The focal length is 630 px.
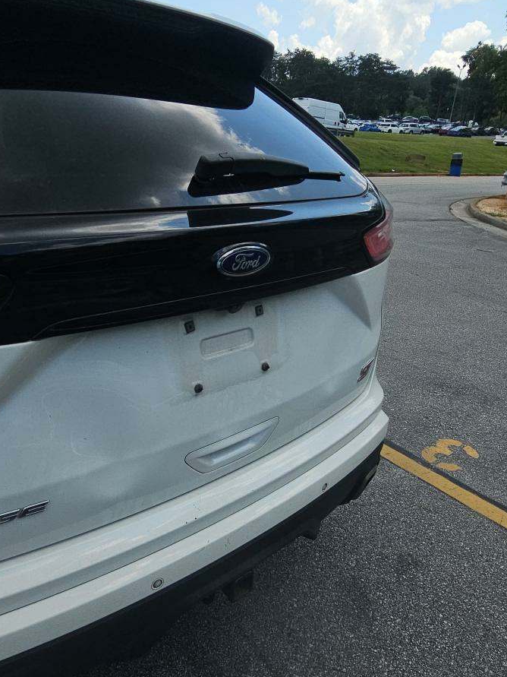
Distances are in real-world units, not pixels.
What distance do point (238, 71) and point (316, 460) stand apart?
1.14 meters

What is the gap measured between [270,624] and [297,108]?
1784 mm

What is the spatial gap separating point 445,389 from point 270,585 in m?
2.37

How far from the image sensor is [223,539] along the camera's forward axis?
152 cm

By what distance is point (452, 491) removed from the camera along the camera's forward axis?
3039mm

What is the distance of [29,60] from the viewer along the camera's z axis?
4.59ft

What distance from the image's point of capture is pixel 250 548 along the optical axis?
1622 millimetres

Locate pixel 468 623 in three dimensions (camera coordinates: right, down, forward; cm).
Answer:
(78, 103, 222)

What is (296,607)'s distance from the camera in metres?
2.24

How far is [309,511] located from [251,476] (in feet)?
0.85

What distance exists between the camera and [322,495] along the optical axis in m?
1.83

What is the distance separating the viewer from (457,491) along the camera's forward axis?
305cm

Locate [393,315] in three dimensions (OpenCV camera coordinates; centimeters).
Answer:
(127, -19, 584)

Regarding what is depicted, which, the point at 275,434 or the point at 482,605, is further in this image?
the point at 482,605

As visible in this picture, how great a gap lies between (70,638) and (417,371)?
3.64m

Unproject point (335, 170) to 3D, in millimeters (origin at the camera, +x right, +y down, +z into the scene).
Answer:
(248, -499, 1979)

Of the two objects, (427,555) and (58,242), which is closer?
(58,242)

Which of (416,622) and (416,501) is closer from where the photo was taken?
(416,622)

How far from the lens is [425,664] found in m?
2.03

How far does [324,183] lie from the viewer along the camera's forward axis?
184cm

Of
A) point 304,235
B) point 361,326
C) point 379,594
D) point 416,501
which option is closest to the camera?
point 304,235

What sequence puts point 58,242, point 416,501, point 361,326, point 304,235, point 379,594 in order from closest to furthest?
point 58,242, point 304,235, point 361,326, point 379,594, point 416,501

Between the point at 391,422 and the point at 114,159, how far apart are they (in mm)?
2768
